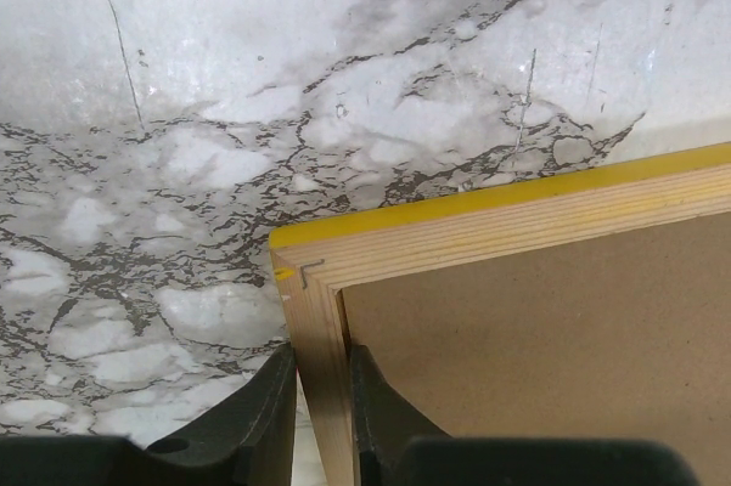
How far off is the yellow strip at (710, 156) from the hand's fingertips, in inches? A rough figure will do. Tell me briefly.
roughly 5 in
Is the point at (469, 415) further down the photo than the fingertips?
yes
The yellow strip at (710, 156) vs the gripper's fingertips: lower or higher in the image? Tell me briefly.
The yellow strip at (710, 156) is higher in the image.
